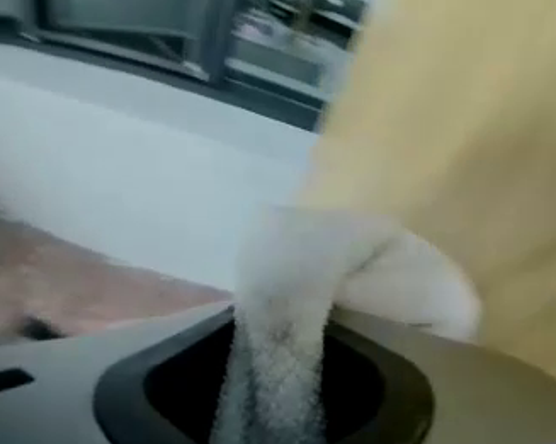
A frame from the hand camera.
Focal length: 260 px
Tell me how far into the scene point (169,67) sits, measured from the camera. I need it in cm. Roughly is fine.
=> Roughly 81cm.
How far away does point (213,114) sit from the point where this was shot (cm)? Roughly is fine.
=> 81cm, roughly.
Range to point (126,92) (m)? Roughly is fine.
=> It's 0.74m away.
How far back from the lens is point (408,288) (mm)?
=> It's about 120mm away.
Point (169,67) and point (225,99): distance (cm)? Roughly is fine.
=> Estimated: 26cm.
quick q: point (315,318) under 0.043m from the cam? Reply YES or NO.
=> NO.
